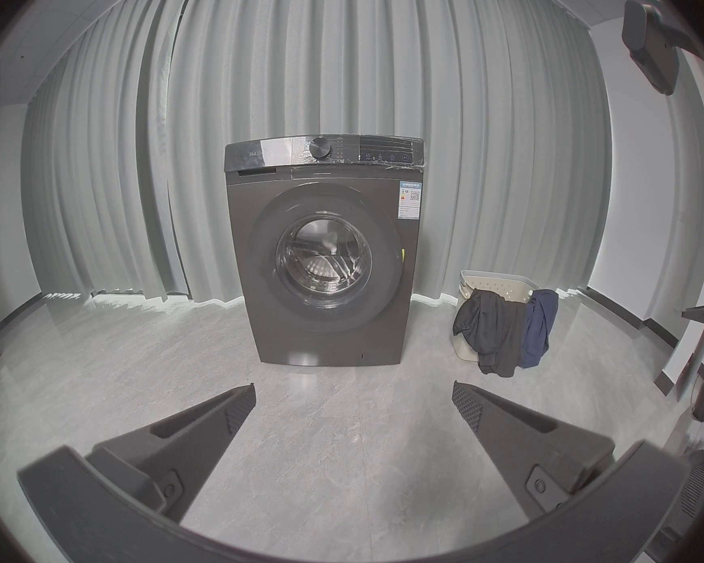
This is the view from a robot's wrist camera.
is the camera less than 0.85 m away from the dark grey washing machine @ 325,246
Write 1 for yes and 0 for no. 1
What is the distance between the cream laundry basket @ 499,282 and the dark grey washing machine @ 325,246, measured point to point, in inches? roughly 34.1 in
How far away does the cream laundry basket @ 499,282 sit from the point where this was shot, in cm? roughly 92.0 cm
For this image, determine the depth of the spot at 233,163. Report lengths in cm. roughly 51.5 cm
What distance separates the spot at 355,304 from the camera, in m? roughly 0.684 m
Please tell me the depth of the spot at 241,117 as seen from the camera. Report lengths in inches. roughly 34.8 in
